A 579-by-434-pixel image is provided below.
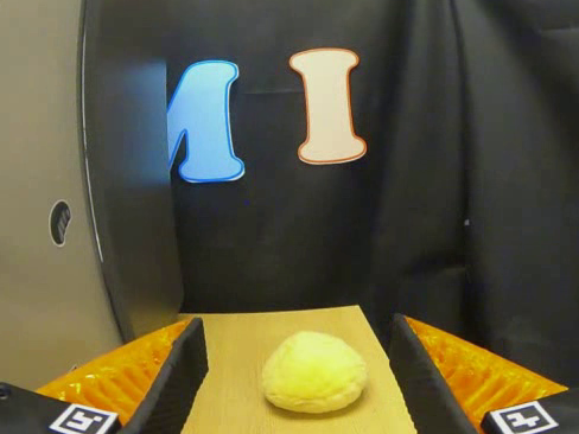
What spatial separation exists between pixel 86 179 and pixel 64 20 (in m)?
0.18

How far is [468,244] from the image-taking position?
82.6 centimetres

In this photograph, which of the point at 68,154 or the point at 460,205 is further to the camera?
the point at 460,205

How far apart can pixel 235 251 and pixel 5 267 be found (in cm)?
70.1

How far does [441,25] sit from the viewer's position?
30.28 inches

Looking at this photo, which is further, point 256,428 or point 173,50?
point 173,50

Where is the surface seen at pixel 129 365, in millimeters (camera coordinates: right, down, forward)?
(-49, 54, 103)

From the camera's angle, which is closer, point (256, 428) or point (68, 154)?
point (68, 154)

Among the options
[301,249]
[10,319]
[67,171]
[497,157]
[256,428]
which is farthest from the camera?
[301,249]

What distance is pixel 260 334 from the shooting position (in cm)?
77.9

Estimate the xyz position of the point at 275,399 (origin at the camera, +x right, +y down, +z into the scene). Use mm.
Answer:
(-21, 313, 512)

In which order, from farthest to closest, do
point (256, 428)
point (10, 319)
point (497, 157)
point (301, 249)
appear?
point (301, 249), point (497, 157), point (256, 428), point (10, 319)

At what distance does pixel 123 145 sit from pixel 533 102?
73.1 centimetres

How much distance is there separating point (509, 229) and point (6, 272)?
81.4cm

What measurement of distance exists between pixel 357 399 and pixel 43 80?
630mm

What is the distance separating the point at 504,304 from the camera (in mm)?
708

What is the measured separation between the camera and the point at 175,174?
0.82 meters

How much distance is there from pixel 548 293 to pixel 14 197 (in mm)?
837

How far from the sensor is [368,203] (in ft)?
3.00

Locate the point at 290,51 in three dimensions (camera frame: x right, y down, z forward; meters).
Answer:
(0.000, -0.437, 0.808)

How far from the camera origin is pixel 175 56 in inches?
29.48

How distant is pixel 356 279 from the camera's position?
3.160ft

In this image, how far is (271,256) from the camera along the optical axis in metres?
0.92
